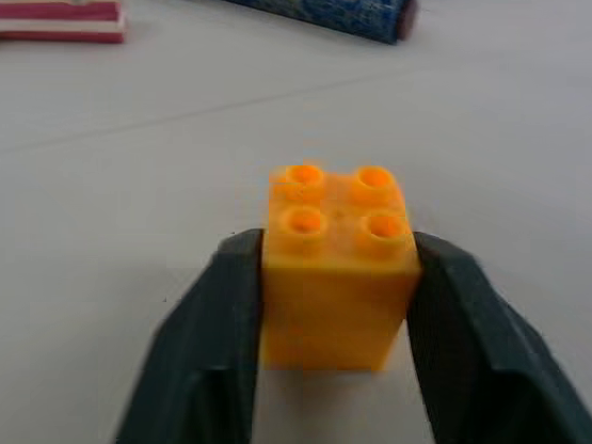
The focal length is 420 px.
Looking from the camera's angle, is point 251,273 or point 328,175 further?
point 328,175

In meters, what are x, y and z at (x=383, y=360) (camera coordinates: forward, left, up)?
(0.097, -0.020, -0.032)

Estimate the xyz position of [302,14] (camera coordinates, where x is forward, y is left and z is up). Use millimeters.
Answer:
(307, -5, 153)

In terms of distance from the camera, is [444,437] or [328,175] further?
[328,175]

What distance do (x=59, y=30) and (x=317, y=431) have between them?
0.275 metres

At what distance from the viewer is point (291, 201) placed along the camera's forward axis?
9.7 centimetres

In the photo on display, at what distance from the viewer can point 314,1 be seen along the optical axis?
0.298 meters

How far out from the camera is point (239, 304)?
0.069 meters

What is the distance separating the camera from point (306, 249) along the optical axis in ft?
0.276

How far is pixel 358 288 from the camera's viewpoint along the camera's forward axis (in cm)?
8.6

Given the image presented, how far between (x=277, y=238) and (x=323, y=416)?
0.041m

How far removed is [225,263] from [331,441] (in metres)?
0.045

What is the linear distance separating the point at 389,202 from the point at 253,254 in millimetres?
33

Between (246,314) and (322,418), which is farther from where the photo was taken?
(322,418)

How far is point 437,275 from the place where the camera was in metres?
0.078

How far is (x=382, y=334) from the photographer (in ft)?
0.320

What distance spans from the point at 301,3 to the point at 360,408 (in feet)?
0.952

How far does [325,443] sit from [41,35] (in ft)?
0.935

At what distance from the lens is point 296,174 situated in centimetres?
10.1

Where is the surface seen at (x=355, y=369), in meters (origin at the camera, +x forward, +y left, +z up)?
(0.100, -0.014, -0.035)

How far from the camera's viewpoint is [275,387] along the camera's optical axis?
9.6cm
